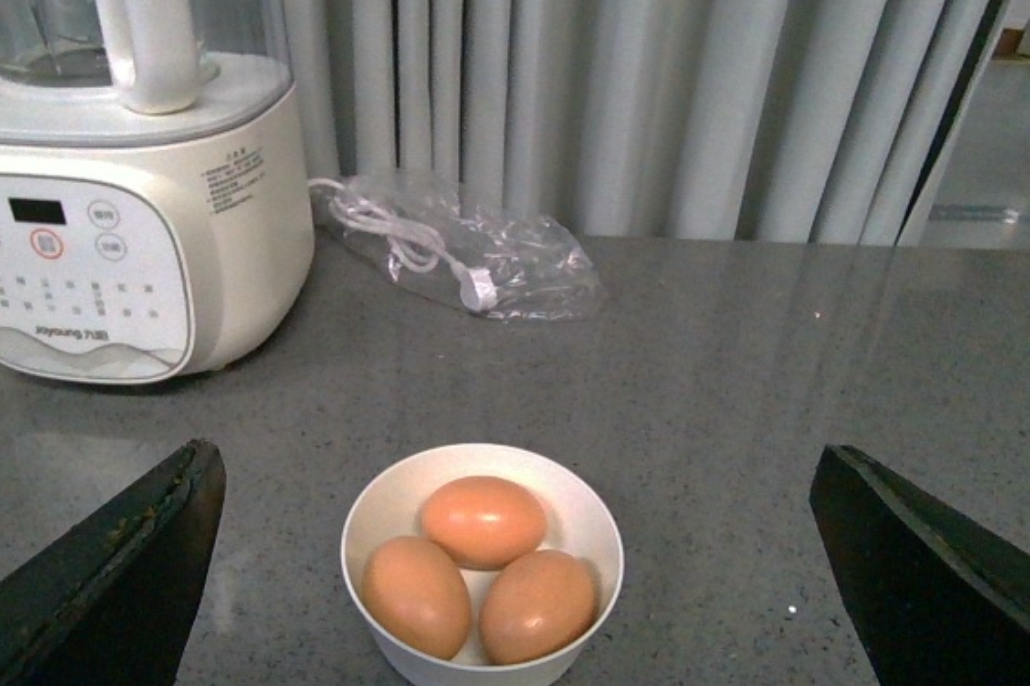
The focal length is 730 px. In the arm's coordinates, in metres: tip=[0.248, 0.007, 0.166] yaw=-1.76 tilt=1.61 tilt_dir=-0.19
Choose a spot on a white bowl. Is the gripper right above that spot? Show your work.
White bowl: at (581, 528)
Spot straight below the gripper: below the picture
Offset right in the picture ≈ 0.049 m
Offset up in the picture ≈ 0.166 m
Picture right, in the arm's axes = (cos(yaw), sin(yaw)) = (cos(-1.76), sin(-1.76)) = (-0.188, -0.982)
Picture up, in the arm's axes = (-sin(yaw), cos(yaw)) = (0.982, -0.188)
Move = offset right * picture right + offset up * picture up = 0.049 * (-0.188, -0.982) + 0.166 * (0.982, -0.188) = (0.154, -0.079) m
New position = tip + move = (0.248, 0.007) + (0.154, -0.079) = (0.402, -0.072) m
Length of the move = sqrt(0.154^2 + (-0.079)^2) = 0.173 m
Lined up (within 0.02 m)? 0.173 >= 0.02, so no
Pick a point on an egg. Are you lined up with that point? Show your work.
Egg: at (541, 601)
Spot straight below the gripper: below the picture
Offset right in the picture ≈ 0.025 m
Offset up in the picture ≈ 0.118 m
Picture right, in the arm's axes = (cos(yaw), sin(yaw)) = (cos(-1.76), sin(-1.76)) = (-0.188, -0.982)
Picture up, in the arm's axes = (-sin(yaw), cos(yaw)) = (0.982, -0.188)
Move = offset right * picture right + offset up * picture up = 0.025 * (-0.188, -0.982) + 0.118 * (0.982, -0.188) = (0.111, -0.047) m
New position = tip + move = (0.248, 0.007) + (0.111, -0.047) = (0.359, -0.040) m
Length of the move = sqrt(0.111^2 + (-0.047)^2) = 0.121 m
Lined up (within 0.02 m)? 0.121 >= 0.02, so no
